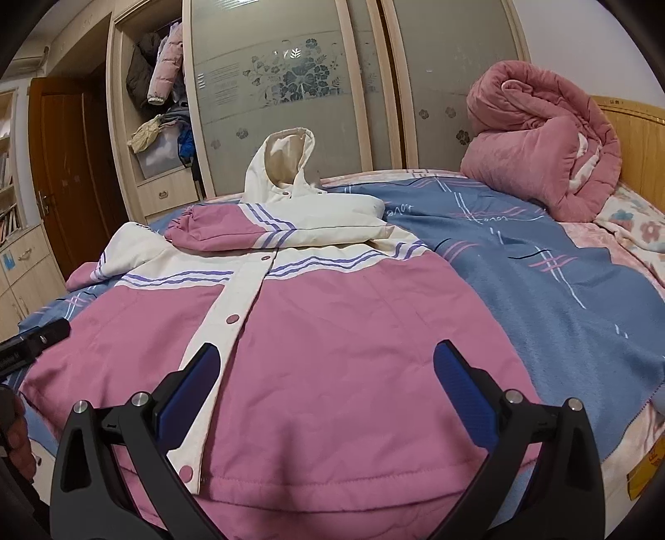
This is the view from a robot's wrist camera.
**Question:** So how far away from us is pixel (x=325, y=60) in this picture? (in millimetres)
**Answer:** 859mm

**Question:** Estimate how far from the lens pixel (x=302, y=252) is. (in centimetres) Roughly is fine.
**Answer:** 39cm

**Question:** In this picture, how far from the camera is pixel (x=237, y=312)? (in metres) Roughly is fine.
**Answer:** 0.26m

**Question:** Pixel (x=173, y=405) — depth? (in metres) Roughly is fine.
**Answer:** 0.07m

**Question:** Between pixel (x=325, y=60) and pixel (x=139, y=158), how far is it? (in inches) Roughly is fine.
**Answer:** 46in

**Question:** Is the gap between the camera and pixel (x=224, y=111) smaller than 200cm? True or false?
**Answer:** true

